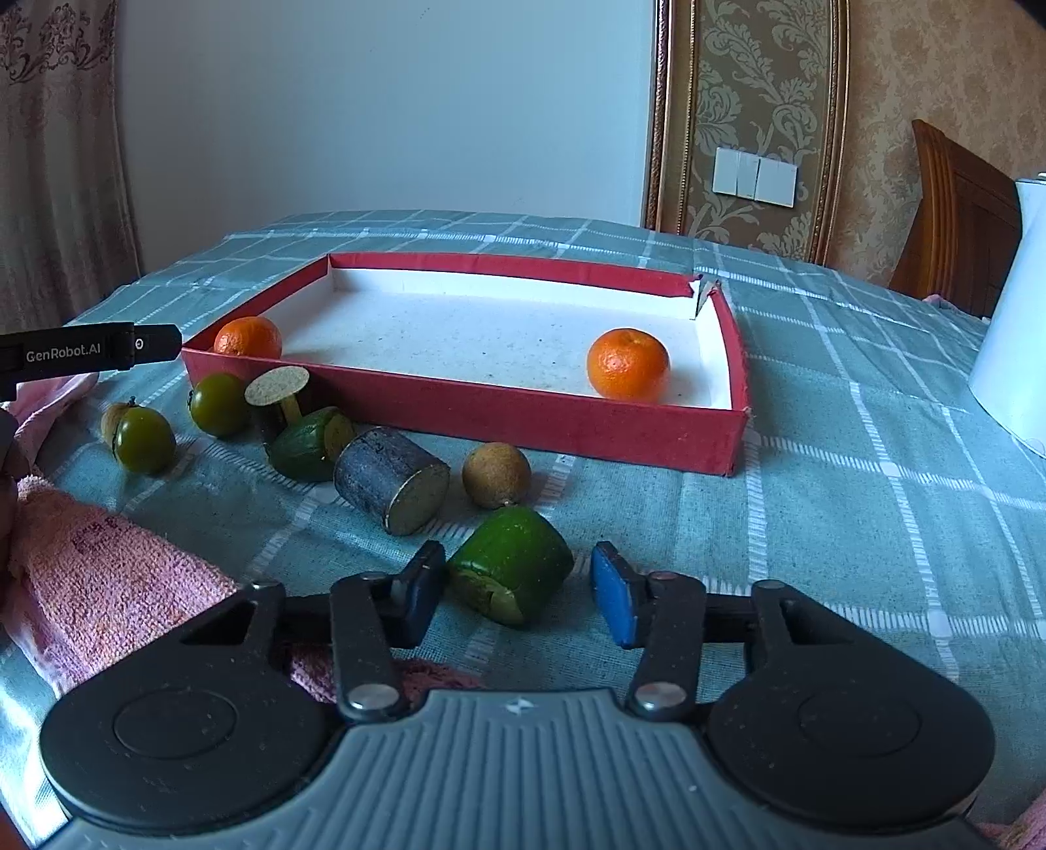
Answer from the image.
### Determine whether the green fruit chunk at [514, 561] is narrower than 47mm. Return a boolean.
True

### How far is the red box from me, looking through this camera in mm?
339

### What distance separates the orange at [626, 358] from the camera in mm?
240

